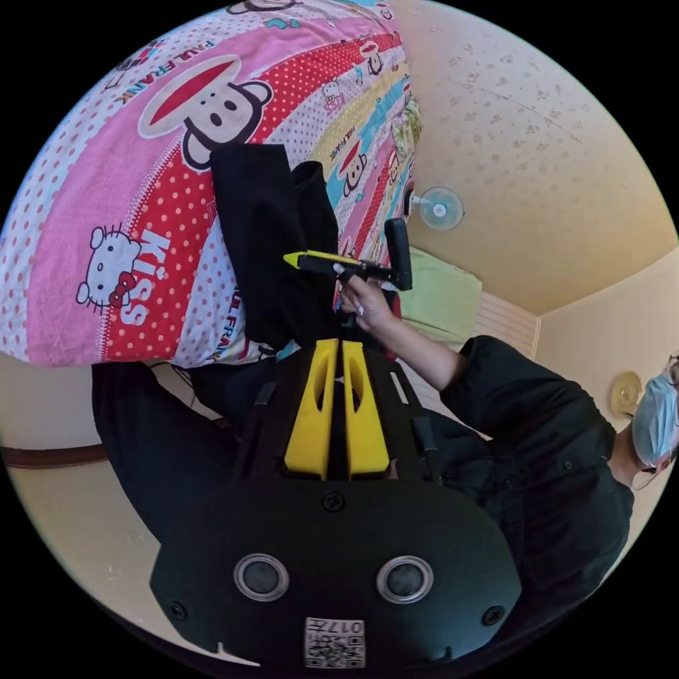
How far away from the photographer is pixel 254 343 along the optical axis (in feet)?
1.245

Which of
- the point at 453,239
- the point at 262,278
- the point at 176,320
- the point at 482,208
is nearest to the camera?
the point at 176,320

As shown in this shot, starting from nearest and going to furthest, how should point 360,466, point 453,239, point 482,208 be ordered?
point 360,466 → point 482,208 → point 453,239

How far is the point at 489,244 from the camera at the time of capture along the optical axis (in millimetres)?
1547

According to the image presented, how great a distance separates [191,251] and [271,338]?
0.736ft

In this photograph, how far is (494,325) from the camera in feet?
7.678

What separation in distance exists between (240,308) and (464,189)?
1.874 m

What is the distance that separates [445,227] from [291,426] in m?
1.791

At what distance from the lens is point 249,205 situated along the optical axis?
0.723 feet

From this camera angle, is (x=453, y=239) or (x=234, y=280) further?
(x=453, y=239)

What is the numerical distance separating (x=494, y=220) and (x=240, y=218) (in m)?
2.063

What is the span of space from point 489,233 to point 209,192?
220.6 centimetres

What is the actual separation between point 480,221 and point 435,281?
33.31 inches

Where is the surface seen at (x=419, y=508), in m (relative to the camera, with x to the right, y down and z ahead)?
(0.022, 0.046, 0.043)

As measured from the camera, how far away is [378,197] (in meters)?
0.772

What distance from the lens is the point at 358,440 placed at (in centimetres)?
6.9

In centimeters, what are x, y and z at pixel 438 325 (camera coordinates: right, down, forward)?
(110.6, -25.7, 214.0)

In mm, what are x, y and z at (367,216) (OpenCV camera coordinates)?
(108, -562, 748)

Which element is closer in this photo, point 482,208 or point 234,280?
point 234,280

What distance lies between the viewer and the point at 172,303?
0.661 ft

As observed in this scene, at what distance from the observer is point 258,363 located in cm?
40.9

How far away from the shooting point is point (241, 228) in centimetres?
23.6

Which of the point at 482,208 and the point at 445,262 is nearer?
the point at 482,208
